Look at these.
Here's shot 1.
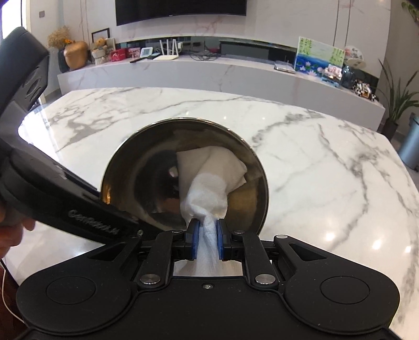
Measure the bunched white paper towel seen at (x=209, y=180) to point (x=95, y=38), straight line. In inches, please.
95.6
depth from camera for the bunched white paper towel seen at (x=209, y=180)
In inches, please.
5.5
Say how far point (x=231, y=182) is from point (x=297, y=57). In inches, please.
61.0
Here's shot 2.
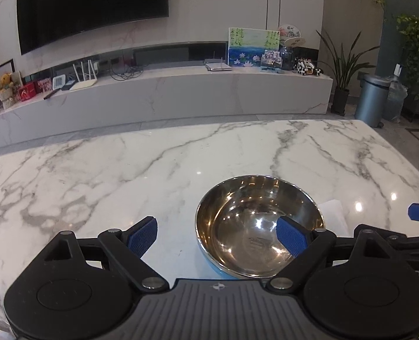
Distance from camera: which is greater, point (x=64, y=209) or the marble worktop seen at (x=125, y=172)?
marble worktop seen at (x=125, y=172)
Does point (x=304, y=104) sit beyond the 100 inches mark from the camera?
No
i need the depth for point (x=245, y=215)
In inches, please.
9.5
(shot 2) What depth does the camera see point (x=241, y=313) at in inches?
1.9
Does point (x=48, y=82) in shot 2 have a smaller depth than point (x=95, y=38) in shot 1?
Yes
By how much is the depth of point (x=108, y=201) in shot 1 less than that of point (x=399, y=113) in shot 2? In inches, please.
53.4
